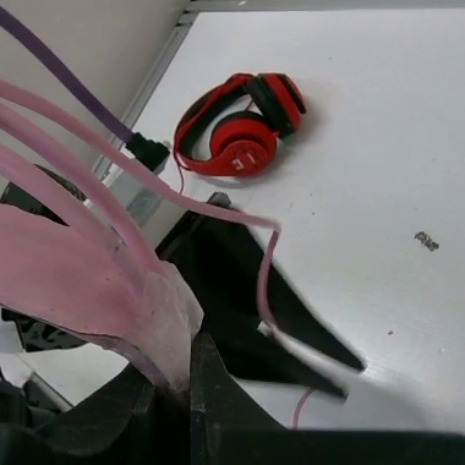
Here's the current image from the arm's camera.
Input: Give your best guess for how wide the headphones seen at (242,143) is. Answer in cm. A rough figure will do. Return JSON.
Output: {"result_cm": 17}
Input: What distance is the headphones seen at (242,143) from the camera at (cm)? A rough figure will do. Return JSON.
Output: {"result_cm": 61}
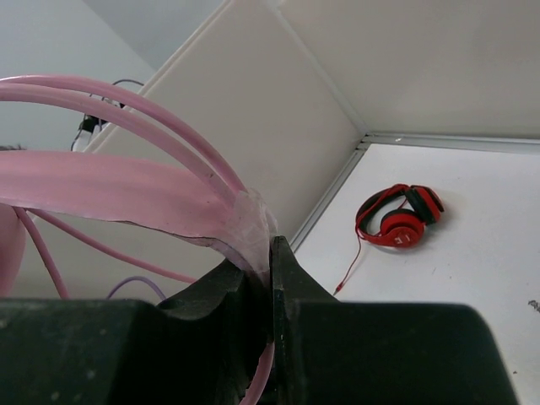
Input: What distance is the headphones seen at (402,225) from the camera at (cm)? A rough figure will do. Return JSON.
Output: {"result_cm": 69}
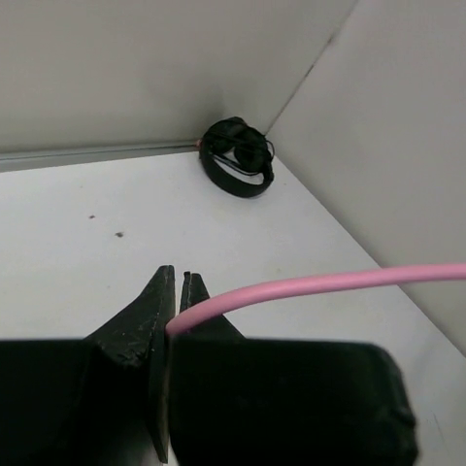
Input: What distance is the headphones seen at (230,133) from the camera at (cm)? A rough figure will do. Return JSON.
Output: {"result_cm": 77}
